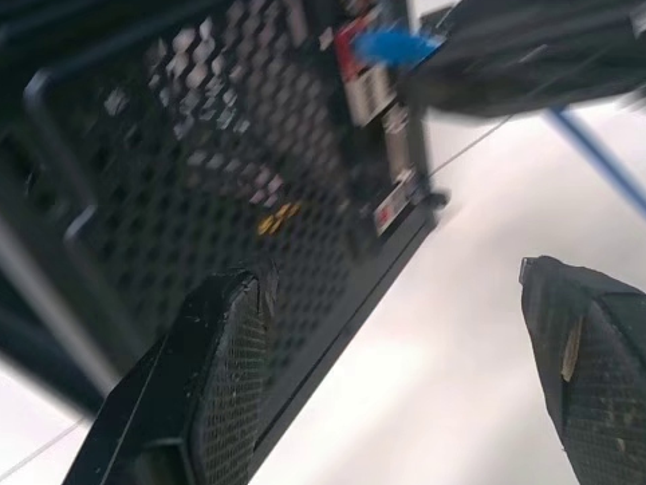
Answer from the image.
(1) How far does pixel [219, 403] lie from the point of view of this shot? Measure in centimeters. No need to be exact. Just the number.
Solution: 7
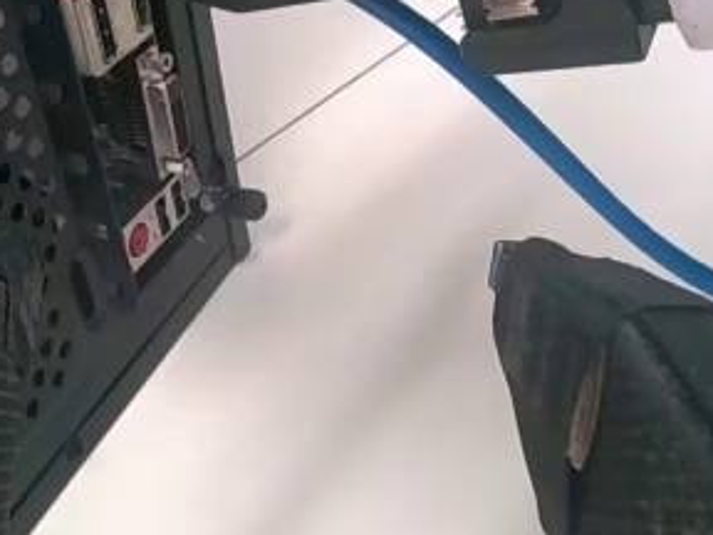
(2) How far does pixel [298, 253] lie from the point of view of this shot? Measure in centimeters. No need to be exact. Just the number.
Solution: 31
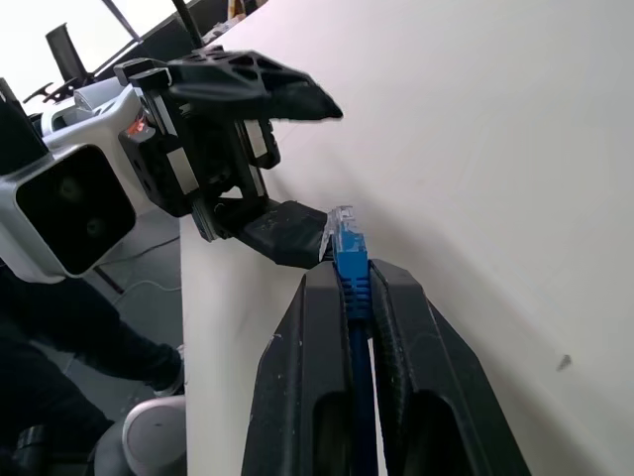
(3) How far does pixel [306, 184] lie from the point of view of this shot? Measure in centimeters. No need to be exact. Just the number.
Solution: 26
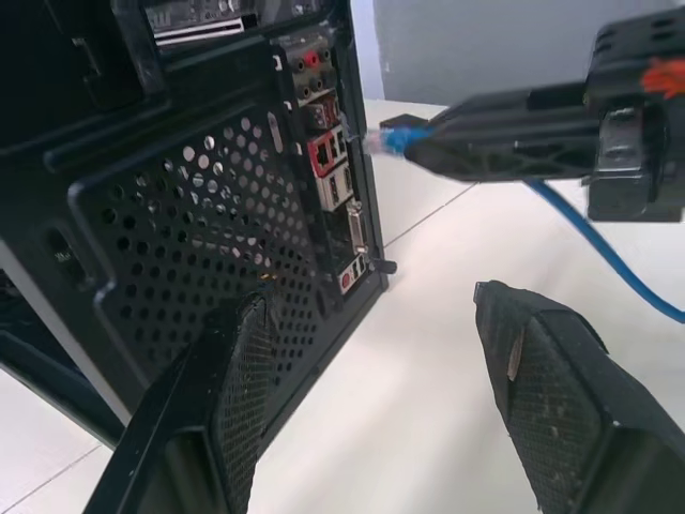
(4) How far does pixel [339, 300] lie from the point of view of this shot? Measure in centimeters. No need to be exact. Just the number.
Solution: 27
